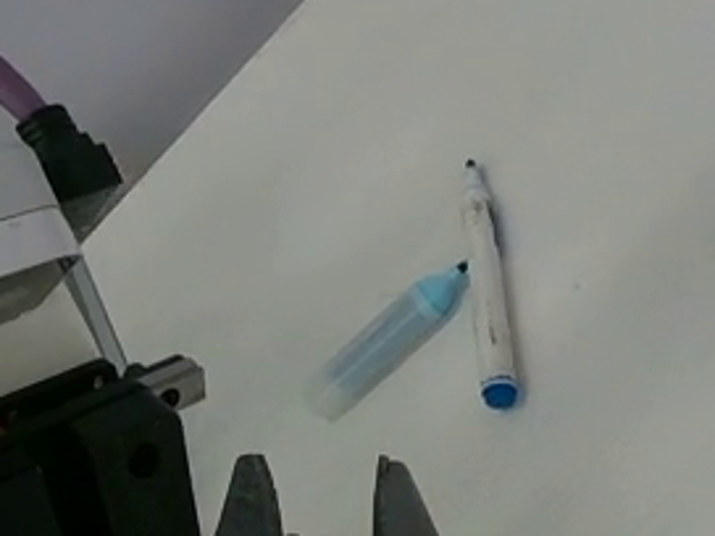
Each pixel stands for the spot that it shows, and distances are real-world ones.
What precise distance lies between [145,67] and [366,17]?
187mm

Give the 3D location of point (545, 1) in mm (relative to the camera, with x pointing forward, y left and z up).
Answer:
(556, -99, 140)

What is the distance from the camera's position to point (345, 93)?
628 millimetres

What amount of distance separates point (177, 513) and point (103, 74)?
58.1cm

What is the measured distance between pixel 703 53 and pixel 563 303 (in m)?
0.13

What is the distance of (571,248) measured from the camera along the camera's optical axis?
46.5 centimetres

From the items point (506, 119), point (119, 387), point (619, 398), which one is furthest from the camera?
point (506, 119)

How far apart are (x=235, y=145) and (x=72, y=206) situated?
1.594 feet

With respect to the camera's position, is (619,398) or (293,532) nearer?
(293,532)

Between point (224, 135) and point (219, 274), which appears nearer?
point (219, 274)

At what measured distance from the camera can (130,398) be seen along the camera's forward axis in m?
0.21

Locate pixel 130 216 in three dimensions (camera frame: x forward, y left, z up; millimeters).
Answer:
(712, 157, 34)

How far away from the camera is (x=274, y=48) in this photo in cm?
70.2

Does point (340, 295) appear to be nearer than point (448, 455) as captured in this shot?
No

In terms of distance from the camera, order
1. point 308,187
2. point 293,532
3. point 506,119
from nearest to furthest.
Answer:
point 293,532
point 506,119
point 308,187

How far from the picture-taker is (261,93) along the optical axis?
685 millimetres

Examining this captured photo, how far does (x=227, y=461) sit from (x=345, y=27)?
0.29 metres

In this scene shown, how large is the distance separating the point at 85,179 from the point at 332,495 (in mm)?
312

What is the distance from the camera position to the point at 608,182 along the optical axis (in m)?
0.47

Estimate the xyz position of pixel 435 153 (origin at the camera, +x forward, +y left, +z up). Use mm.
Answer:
(553, -41, 60)

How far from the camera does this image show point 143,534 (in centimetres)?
20.9

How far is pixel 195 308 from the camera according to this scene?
617mm

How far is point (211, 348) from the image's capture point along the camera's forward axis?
58.9 cm
